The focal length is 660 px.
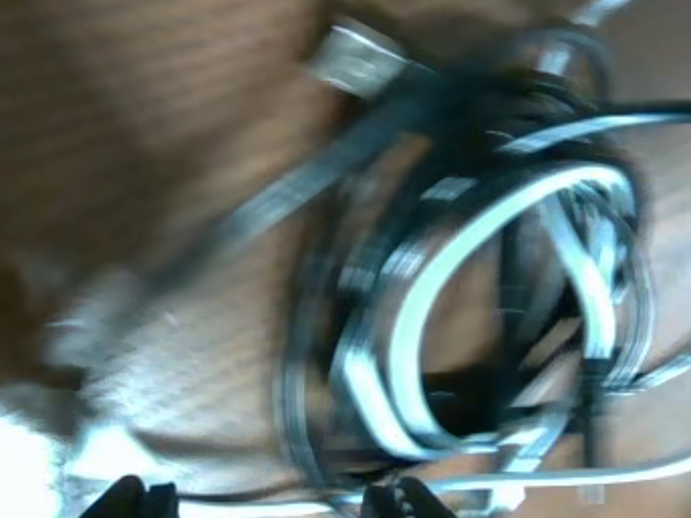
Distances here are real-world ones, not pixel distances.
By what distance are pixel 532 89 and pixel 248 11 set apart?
75 millimetres

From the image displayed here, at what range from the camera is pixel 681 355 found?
28.0cm

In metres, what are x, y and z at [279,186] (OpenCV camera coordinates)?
(-0.013, -0.014, 0.127)

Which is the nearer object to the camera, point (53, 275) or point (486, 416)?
point (53, 275)

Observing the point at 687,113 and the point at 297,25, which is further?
the point at 687,113

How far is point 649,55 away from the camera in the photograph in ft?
0.660

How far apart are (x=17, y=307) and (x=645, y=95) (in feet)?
0.606

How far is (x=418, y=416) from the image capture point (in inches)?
6.00

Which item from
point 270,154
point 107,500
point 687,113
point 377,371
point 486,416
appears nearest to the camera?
point 107,500

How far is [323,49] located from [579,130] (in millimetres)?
68

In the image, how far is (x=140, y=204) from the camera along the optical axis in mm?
109

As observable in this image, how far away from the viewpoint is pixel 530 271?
0.179 meters

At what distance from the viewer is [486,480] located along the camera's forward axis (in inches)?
6.83

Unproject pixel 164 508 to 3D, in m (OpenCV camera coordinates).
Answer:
(-0.028, 0.038, 0.096)

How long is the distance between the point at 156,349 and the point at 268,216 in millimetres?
33

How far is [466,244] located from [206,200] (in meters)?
0.057

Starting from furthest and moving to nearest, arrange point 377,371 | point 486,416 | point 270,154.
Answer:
point 486,416 → point 377,371 → point 270,154

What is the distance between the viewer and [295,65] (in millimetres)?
123

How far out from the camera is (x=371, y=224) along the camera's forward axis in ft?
0.474

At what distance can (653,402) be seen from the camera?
27.3 cm

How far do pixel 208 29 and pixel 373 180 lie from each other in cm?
4.9

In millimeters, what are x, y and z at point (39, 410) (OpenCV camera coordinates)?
(-53, 26, 106)
